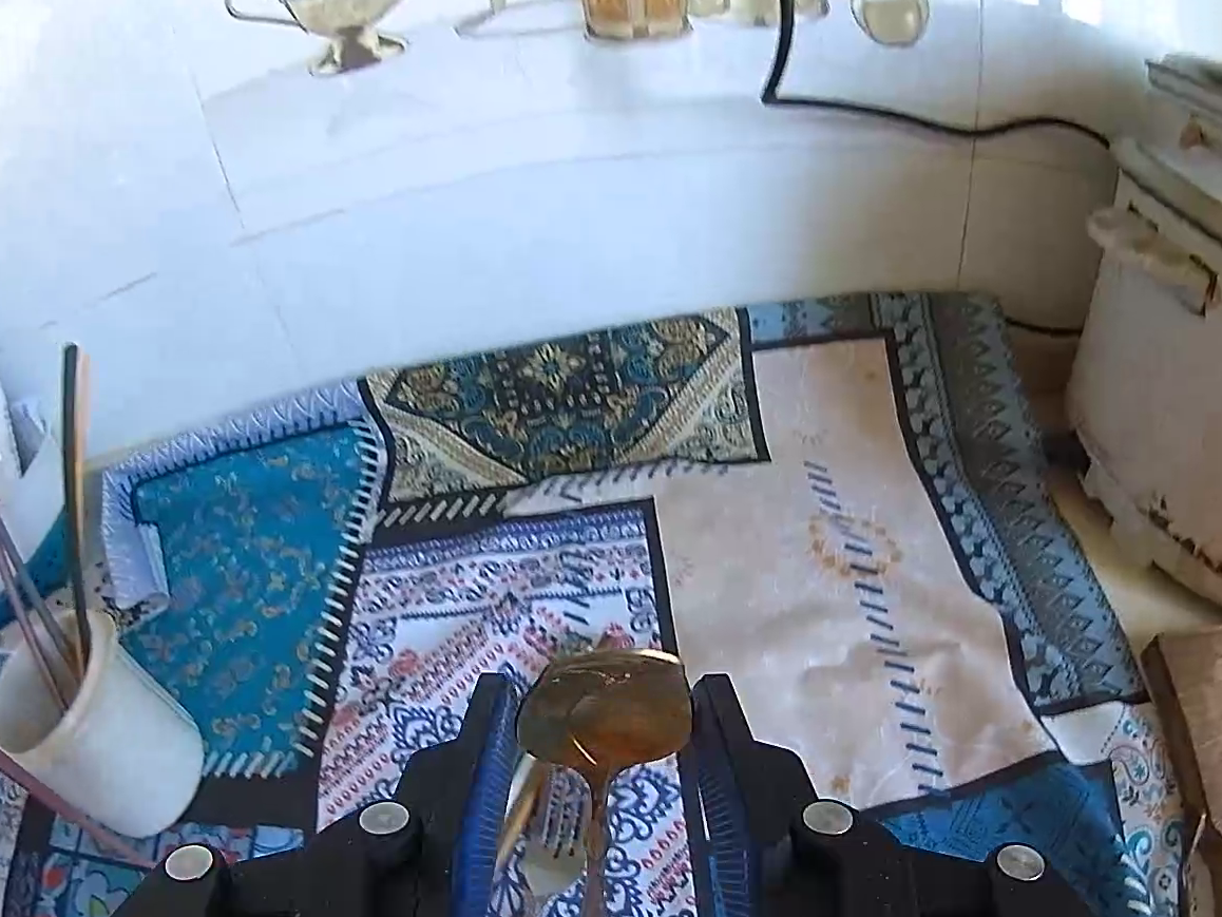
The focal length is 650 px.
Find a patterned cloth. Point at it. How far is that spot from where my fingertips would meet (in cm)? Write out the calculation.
Where the fingertips would meet: pixel (600, 714), depth ≈ 12.9 cm
Patterned cloth: pixel (646, 392), depth ≈ 39.9 cm
Ahead = object depth - fingertip depth = 39.9 - 12.9 = 27.0 cm
Right of the fingertips ≈ 3.1 cm
Down from the fingertips ≈ -12.6 cm
Straight-line distance = √(ahead² + right² + down²) = √(27.0² + 3.1² + (-12.6)²) = 30.0 cm
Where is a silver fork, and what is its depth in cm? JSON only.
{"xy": [552, 859], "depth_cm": 23.7}
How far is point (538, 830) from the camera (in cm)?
24.5
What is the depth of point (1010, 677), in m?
0.26
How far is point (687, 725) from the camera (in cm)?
11.2
